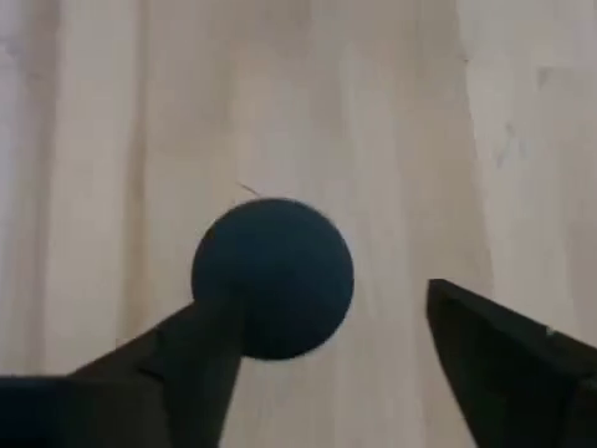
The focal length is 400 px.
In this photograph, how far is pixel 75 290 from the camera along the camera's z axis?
20.5 cm

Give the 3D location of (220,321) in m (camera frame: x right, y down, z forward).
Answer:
(-0.016, 0.020, 0.082)

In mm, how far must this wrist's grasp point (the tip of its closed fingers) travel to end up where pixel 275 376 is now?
116

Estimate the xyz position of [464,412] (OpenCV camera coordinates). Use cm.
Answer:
(3.6, 4.1, 8.7)

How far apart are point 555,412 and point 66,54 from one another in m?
0.269

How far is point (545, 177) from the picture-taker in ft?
0.794

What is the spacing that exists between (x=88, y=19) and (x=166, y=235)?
0.136 m

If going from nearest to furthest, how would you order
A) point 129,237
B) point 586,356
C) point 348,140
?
point 586,356
point 129,237
point 348,140

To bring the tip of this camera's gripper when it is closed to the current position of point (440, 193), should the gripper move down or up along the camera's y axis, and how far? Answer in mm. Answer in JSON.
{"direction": "up", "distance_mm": 37}

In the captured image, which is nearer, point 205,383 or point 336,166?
point 205,383

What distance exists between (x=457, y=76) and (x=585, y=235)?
12.2 centimetres

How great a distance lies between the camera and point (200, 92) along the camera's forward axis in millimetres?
230

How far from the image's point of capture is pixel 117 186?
0.710 ft

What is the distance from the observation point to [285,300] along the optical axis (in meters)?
0.118

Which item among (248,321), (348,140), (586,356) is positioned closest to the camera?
(586,356)

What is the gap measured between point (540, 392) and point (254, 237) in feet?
0.260

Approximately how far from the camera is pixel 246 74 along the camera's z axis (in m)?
0.235

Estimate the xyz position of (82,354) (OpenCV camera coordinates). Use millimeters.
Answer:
(-108, 65, 200)

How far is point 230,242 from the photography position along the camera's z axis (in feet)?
0.387

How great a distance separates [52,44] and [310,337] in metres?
0.225

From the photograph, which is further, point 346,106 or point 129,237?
point 346,106

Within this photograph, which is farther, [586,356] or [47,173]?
[47,173]

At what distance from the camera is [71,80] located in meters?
0.224

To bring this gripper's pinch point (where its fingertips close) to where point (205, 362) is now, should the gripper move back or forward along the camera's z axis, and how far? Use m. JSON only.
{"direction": "back", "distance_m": 0.035}

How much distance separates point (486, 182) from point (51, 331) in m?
0.250

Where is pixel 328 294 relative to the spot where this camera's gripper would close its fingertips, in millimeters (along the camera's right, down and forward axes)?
(-1, 1, 10)

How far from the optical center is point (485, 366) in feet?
0.258
